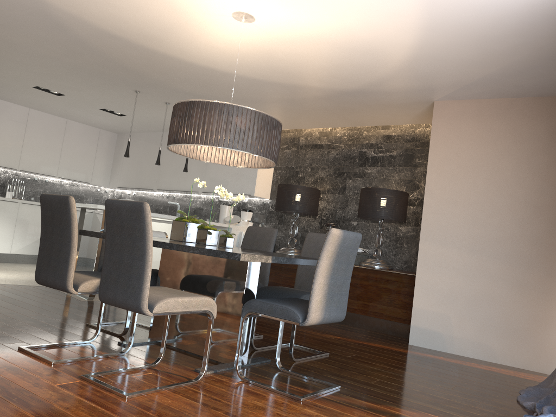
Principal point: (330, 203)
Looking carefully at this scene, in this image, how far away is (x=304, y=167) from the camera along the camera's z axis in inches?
275

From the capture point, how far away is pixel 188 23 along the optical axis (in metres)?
3.86

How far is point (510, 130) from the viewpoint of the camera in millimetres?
4579

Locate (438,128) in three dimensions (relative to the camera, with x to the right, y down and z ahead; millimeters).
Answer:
(1117, -770, 4914)

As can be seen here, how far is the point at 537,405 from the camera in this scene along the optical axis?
2926mm

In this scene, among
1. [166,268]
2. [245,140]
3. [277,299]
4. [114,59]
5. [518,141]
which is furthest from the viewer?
[114,59]

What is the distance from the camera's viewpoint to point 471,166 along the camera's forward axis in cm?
470

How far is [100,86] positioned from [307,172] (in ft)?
9.53

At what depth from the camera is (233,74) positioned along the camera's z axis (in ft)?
16.2

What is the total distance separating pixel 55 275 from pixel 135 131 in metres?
6.36

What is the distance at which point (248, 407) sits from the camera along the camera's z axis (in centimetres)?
242

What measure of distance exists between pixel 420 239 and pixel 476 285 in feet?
2.33

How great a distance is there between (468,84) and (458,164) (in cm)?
79

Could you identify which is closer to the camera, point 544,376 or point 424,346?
point 544,376

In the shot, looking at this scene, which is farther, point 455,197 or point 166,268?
point 455,197

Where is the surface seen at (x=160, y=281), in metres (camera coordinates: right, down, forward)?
(-1.28, 0.59, 3.59)

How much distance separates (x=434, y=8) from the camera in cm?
316

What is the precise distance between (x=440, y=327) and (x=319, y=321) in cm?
225

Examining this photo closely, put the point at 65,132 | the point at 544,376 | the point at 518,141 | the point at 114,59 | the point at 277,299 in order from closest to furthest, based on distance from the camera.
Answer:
1. the point at 277,299
2. the point at 544,376
3. the point at 518,141
4. the point at 114,59
5. the point at 65,132

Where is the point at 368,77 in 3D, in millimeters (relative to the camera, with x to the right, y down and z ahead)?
(362, -1202, 4545)

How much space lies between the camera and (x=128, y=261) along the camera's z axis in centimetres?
246

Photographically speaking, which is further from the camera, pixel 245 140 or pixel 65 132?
pixel 65 132

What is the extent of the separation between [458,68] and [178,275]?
9.29 feet
